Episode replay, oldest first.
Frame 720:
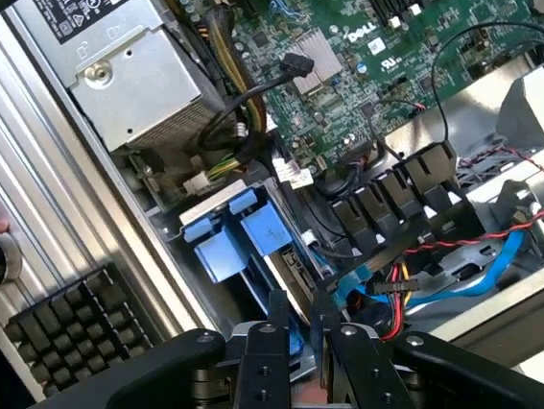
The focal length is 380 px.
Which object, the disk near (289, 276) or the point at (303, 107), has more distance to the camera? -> The point at (303, 107) is deeper.
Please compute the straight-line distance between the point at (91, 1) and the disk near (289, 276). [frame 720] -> Around 19.2 centimeters.
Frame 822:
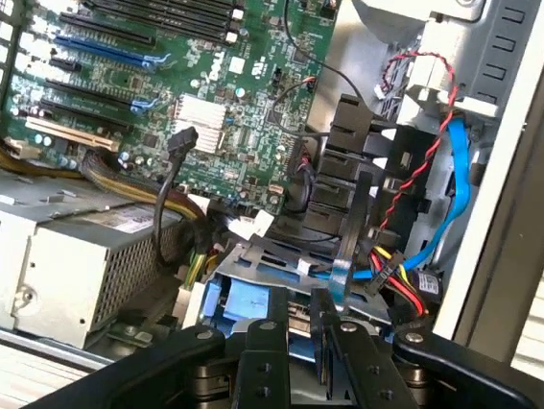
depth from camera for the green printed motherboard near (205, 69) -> Approximately 34.7 centimeters.
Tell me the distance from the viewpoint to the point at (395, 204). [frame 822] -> 25.6 centimeters, roughly.
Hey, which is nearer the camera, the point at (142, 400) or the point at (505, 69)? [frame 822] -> Going with the point at (142, 400).
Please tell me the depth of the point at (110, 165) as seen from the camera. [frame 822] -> About 29.2 centimeters from the camera.
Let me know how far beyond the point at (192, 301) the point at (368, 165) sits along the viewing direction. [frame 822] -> Roughly 4.6 centimeters.
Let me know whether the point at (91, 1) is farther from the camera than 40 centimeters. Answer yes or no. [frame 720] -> No
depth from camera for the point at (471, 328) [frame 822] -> Around 19.7 centimeters.
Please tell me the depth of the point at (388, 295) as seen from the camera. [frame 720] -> Estimated at 19.3 centimeters.
